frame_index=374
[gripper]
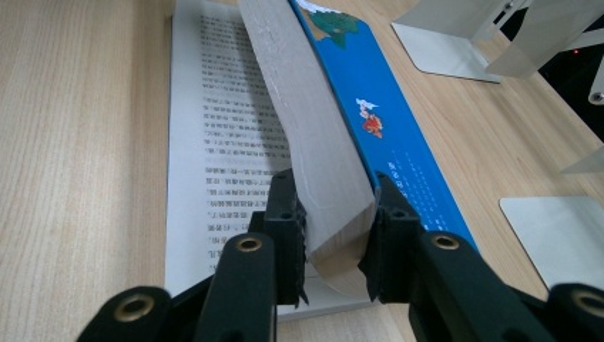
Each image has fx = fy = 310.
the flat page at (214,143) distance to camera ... 20 centimetres.
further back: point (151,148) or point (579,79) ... Point (579,79).
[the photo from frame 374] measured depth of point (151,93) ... 20 centimetres.
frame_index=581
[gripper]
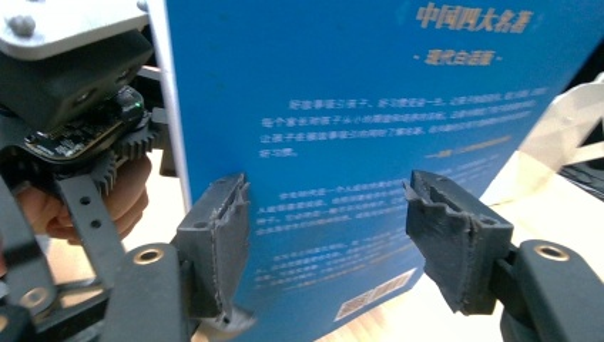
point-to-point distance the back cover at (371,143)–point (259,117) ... 5 centimetres.
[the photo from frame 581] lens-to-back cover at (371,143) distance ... 13 centimetres.
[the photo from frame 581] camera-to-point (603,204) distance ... 39 centimetres.
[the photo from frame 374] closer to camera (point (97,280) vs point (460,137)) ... Point (97,280).
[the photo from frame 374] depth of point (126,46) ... 22 centimetres.
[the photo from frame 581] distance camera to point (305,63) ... 10 centimetres.
